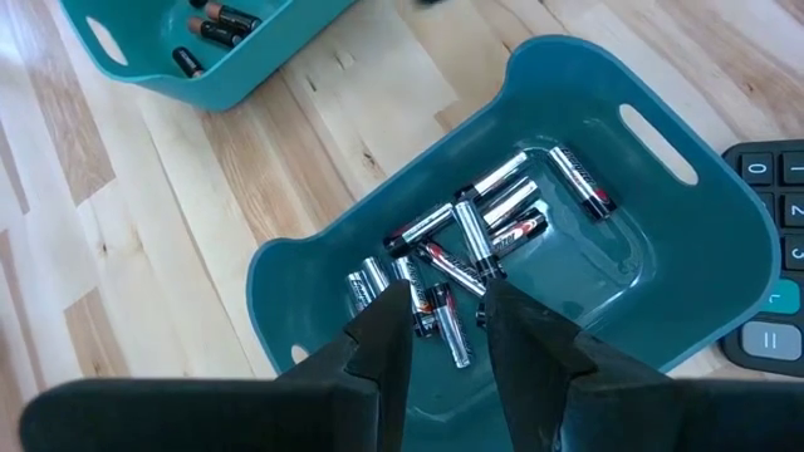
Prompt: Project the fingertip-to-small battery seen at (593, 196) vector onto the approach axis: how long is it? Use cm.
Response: 12.5

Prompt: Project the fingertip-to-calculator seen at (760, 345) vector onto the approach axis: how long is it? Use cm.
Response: 6.9

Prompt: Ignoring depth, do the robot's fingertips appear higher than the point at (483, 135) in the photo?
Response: no

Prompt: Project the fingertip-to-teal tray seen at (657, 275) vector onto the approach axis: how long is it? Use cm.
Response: 10.2

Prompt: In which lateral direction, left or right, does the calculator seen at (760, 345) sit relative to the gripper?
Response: right

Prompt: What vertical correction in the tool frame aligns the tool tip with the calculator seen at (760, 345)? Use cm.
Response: 6.5 down

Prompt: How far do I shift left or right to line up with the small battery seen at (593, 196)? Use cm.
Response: 9.2 right

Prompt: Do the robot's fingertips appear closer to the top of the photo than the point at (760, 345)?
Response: yes

